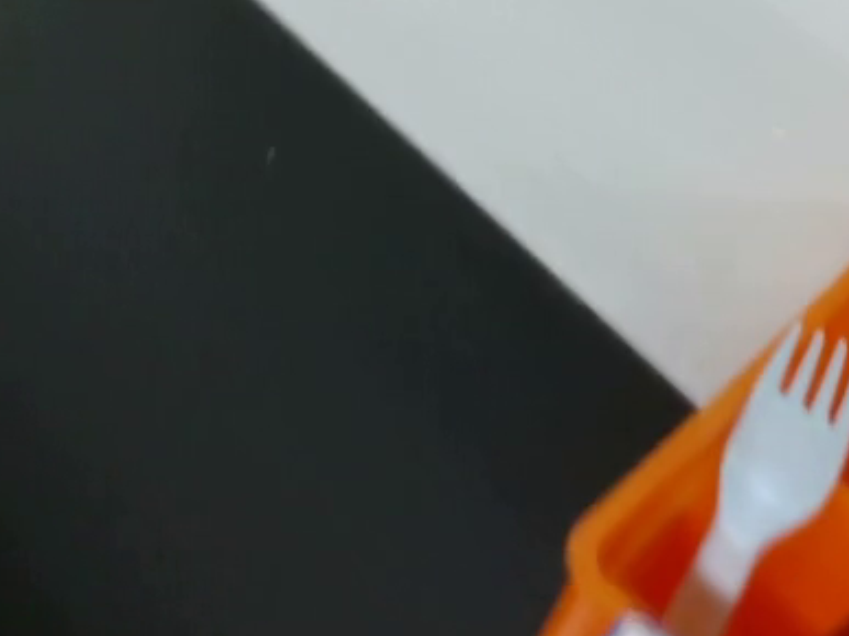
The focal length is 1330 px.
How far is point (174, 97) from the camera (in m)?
0.471
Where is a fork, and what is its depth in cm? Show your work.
Location: (788, 448)
Edge pixels: (721, 475), (812, 518)
Span in the image = sqrt((812 - 721)^2 + (518 - 475)^2) = 101 px
Actual span: about 2.1 cm
Depth = focal length * actual span / span in the image = 1330 * 2.1 / 101 = 27.7 cm
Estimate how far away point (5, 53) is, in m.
0.467
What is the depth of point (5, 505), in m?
0.366
